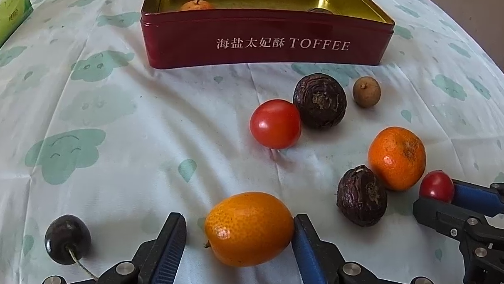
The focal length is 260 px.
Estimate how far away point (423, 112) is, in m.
0.197
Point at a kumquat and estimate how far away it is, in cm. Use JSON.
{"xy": [248, 228], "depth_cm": 10.3}
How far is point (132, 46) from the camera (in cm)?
22.0
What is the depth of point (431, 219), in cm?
12.2
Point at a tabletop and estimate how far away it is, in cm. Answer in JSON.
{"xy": [69, 120], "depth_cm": 16.7}
